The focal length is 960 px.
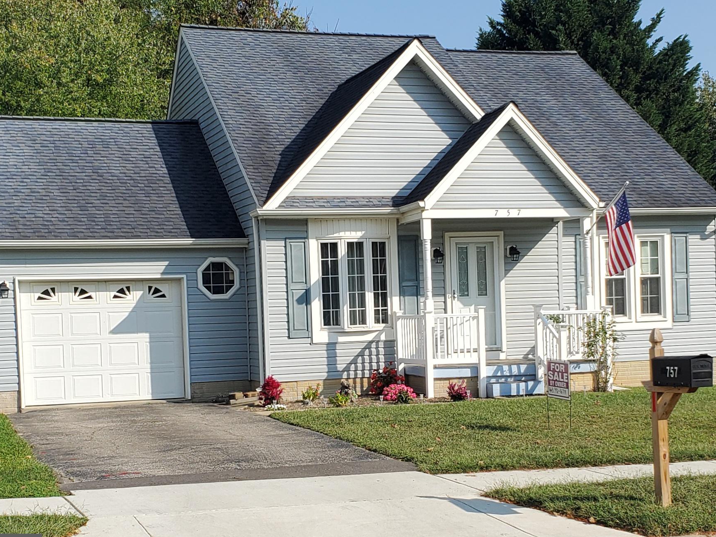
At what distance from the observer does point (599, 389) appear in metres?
17.1

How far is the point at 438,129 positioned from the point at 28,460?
995 cm

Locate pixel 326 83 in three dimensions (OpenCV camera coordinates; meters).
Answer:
(-0.65, -3.75, 19.51)

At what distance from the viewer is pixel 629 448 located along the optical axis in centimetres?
1074

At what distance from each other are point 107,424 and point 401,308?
579 cm

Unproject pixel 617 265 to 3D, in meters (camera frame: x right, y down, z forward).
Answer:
(4.34, -0.05, 16.19)

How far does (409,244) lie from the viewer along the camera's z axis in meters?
17.4

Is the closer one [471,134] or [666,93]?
[471,134]

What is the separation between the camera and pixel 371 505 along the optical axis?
812 centimetres

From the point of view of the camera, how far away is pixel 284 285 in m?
16.6

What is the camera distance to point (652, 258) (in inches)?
744

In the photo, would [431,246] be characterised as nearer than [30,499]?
No

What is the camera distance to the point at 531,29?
33.7 meters

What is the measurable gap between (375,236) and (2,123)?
296 inches

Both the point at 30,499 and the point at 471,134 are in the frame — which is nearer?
the point at 30,499

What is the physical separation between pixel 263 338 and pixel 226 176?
3478mm

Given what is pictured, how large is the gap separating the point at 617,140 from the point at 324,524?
48.5 feet

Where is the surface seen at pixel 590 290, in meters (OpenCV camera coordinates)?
(4.17, 0.40, 17.30)

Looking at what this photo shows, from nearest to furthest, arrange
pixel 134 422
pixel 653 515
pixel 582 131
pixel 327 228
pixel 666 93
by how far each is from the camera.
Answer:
1. pixel 653 515
2. pixel 134 422
3. pixel 327 228
4. pixel 582 131
5. pixel 666 93

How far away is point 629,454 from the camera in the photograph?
10.2m

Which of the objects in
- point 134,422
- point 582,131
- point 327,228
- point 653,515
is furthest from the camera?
point 582,131

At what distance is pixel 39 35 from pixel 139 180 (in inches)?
590

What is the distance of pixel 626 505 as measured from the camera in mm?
7870
